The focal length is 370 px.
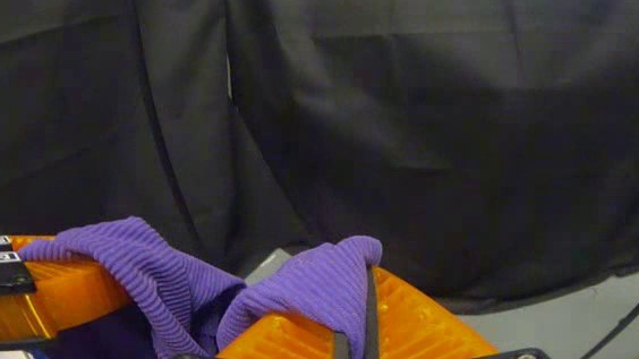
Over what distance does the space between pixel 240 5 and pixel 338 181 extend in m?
0.651

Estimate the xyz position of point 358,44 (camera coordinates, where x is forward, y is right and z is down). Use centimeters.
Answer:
(80.6, 9.0, -36.0)

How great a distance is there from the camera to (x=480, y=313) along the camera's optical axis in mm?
1022

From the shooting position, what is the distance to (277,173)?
108.0 cm

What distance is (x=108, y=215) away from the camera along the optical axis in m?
0.825

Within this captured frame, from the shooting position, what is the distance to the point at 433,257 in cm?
97.5

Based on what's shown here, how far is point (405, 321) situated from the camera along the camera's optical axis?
0.360 ft

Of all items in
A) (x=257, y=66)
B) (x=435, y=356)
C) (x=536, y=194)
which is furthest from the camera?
(x=257, y=66)

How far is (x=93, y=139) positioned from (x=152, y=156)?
175mm

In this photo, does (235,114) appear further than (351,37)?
Yes

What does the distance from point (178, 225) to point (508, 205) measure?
879 millimetres

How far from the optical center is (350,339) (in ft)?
0.337

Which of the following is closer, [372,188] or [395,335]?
[395,335]

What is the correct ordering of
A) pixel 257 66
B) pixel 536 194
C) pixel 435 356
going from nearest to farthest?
pixel 435 356, pixel 536 194, pixel 257 66

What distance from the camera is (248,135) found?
3.533ft

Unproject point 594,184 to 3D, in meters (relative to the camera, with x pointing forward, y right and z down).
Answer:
(0.725, 0.673, 0.053)

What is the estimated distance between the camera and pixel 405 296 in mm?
126

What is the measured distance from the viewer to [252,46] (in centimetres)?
97.3

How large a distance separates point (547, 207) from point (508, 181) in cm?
15.2

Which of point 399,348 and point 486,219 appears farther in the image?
point 486,219

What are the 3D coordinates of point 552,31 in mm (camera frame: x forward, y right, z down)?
(585, 485, -328)

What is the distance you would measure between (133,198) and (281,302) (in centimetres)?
89.5

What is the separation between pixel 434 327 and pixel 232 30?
3.594 ft
